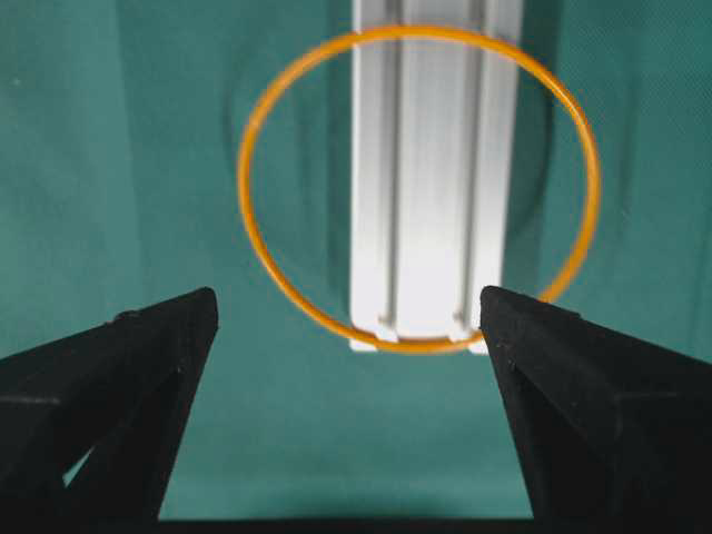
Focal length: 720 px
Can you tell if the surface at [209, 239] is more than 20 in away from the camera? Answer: no
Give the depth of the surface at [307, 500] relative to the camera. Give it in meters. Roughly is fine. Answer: roughly 0.39 m
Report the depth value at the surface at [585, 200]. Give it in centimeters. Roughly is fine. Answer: roughly 31 cm
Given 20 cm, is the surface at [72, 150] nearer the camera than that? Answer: no
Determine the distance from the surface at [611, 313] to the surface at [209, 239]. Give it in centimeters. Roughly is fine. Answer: roughly 19 cm
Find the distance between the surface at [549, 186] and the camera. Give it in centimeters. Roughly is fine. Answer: roughly 30 cm
